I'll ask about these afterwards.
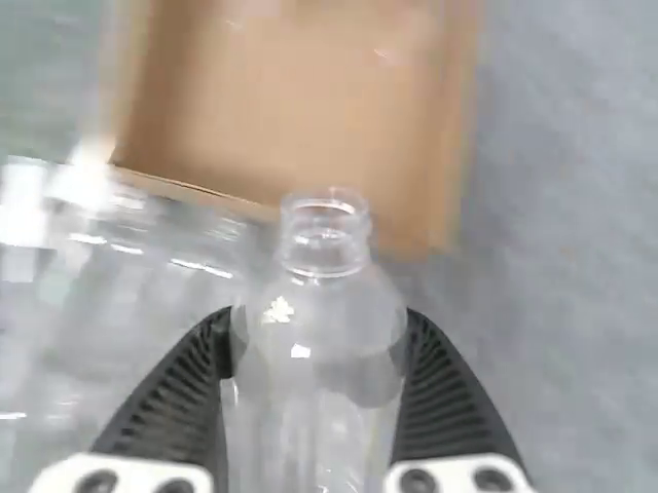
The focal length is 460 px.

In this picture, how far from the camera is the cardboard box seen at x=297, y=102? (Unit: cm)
26 centimeters.
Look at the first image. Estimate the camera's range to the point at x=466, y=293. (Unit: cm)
27 centimeters.
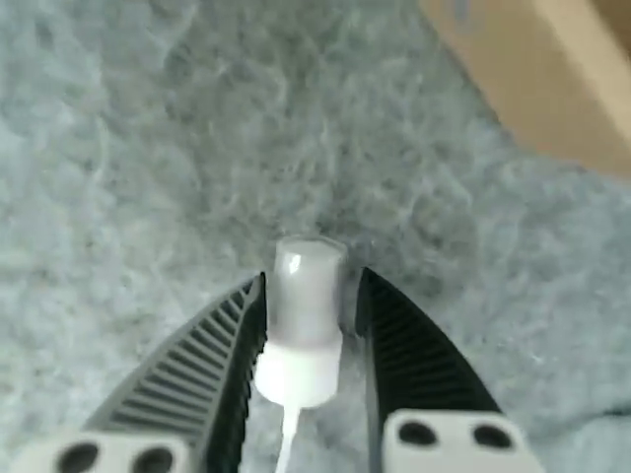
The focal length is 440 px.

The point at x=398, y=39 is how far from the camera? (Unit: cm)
11 centimeters.
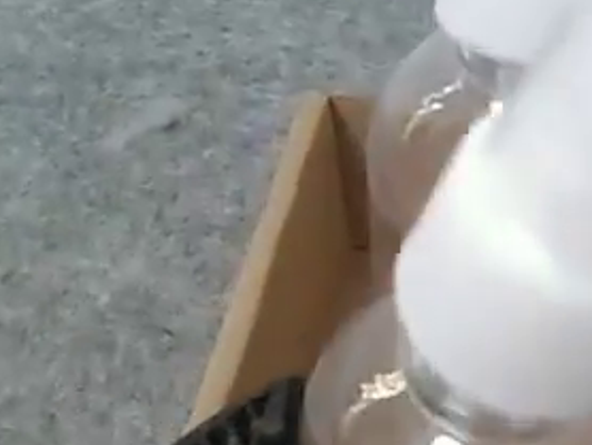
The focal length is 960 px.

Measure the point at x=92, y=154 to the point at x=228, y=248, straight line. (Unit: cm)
5 centimeters.
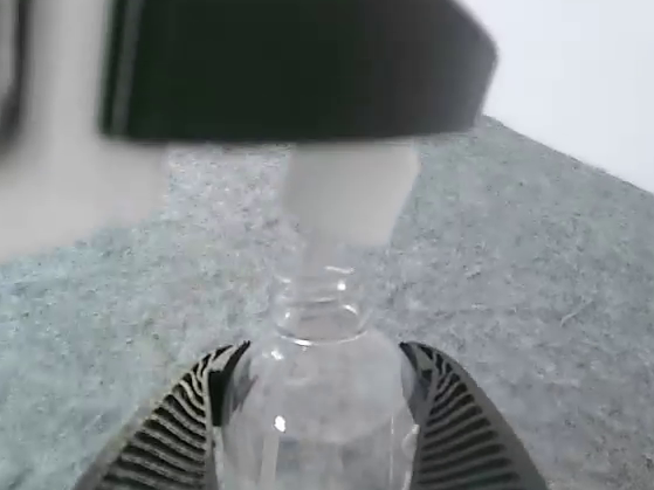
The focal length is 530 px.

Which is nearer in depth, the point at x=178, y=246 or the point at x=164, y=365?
The point at x=164, y=365.
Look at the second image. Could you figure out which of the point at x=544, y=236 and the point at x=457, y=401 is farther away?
The point at x=544, y=236.
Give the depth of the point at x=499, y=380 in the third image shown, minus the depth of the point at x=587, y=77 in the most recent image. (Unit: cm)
-33 centimeters.
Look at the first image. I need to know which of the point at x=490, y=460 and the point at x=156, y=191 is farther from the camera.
The point at x=156, y=191.
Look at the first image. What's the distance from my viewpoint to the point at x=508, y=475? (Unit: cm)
8 centimeters.
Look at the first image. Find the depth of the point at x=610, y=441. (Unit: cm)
27 centimeters.
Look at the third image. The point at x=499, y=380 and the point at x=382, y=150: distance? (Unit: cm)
7 centimeters.
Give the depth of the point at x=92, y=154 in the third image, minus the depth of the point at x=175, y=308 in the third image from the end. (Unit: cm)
13 centimeters.
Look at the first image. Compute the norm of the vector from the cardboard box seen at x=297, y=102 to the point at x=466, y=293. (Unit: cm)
15 centimeters.
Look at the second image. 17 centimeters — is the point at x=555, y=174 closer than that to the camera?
Yes.
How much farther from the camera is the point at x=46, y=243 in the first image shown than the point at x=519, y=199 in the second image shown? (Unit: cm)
11 centimeters.
